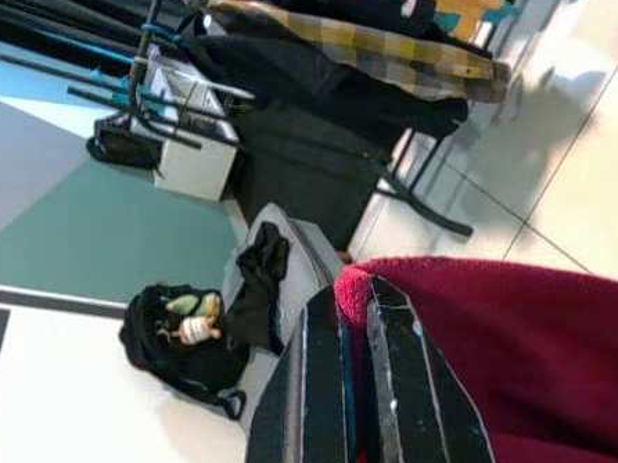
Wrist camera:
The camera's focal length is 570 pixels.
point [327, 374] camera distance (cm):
8
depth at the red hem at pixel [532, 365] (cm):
13
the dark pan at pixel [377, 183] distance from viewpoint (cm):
Not in frame
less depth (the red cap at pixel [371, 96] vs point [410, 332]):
Can't see any red cap
